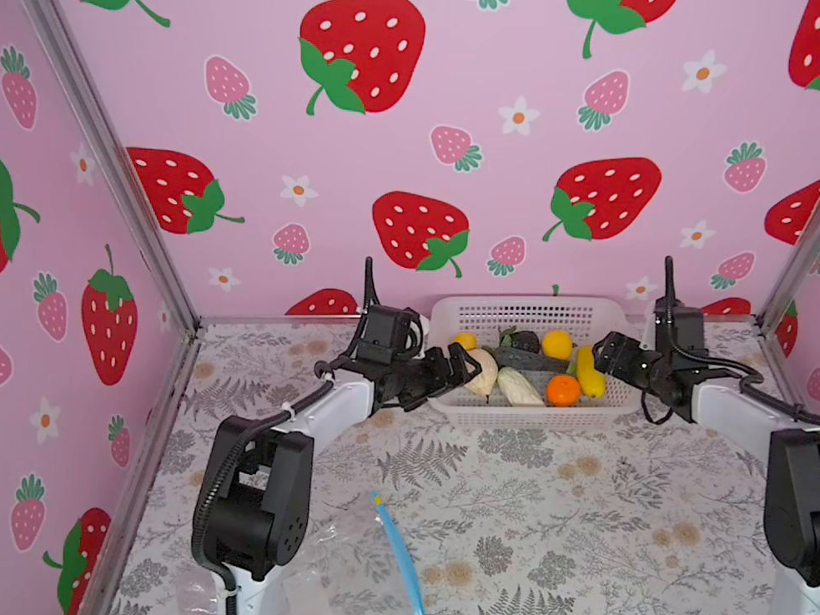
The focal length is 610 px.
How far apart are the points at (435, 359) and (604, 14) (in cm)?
53.4
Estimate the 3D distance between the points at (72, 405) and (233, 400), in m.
0.28
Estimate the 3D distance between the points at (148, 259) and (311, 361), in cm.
34.6
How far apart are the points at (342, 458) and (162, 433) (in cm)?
34.7
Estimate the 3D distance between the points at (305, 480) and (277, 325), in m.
0.70
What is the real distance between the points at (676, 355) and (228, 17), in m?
0.77
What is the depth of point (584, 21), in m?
0.85
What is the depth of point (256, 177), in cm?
103.3
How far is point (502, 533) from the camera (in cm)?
95.2
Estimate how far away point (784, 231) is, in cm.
112.0
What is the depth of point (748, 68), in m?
0.91
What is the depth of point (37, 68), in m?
0.83
